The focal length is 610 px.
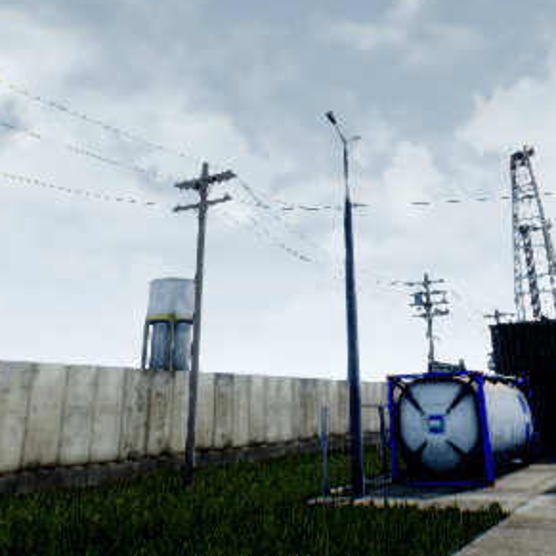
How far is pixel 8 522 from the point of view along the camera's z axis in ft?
42.3

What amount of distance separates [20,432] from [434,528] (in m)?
12.8

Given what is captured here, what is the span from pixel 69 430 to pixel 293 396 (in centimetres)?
1321

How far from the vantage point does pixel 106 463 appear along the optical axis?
21.6 m

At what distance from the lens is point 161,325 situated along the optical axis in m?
52.0

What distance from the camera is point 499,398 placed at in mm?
20103

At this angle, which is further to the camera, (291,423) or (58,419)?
(291,423)

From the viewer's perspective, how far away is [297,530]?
11.0 m

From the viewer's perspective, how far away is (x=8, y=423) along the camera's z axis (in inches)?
740

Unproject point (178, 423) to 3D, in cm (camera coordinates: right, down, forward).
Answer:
(-356, 517, 2455)

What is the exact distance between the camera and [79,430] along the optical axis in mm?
20770

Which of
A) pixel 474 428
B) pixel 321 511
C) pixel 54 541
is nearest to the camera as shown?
pixel 54 541

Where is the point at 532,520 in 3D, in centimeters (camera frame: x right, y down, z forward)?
(372, 342, 928)

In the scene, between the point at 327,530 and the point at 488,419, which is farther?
the point at 488,419

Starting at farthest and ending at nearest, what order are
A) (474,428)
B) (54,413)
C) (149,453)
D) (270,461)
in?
(270,461) > (149,453) > (54,413) > (474,428)

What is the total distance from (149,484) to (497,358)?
19.9 metres

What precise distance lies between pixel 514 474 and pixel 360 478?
21.9 ft

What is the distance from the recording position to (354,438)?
16522 mm

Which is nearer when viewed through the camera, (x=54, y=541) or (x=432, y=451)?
(x=54, y=541)

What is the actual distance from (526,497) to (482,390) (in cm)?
337

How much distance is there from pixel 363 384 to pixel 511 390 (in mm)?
16617

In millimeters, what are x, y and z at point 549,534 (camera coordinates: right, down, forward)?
(3548, 3232, 8309)

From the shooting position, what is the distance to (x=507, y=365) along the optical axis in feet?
103
